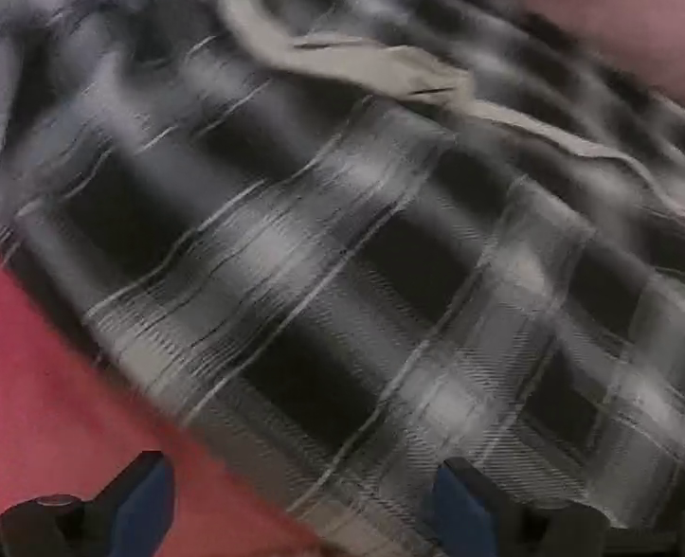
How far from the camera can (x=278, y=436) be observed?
0.159 metres

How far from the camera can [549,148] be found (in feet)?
0.935

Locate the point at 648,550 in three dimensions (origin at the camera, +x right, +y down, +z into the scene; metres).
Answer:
(0.044, 0.038, 0.089)

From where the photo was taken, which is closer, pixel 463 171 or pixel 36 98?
pixel 36 98

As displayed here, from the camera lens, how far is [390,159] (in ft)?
0.751

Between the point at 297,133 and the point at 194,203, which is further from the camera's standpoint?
the point at 297,133

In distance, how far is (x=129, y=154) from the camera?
0.178 m

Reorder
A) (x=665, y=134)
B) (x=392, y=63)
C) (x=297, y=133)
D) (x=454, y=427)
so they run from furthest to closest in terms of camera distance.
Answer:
(x=665, y=134) → (x=392, y=63) → (x=297, y=133) → (x=454, y=427)

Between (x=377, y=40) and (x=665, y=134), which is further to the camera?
(x=665, y=134)

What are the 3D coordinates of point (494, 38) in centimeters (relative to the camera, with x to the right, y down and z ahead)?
(7.9, -12.4, 34.7)

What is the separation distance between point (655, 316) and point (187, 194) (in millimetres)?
169

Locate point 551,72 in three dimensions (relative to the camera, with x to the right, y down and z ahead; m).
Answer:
(0.109, -0.107, 0.347)

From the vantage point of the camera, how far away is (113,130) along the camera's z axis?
0.180 meters

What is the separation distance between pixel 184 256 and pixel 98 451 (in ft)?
0.177

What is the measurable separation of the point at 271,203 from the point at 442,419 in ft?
0.238

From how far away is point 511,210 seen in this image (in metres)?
0.238

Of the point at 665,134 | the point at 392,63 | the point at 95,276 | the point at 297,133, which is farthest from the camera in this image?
the point at 665,134

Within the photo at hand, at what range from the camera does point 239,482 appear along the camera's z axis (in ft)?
0.543

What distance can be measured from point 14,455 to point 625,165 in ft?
0.884

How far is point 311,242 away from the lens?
0.611 ft

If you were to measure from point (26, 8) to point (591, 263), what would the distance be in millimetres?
206

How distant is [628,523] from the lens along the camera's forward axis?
0.187 m

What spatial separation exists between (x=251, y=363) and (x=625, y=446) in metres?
0.120
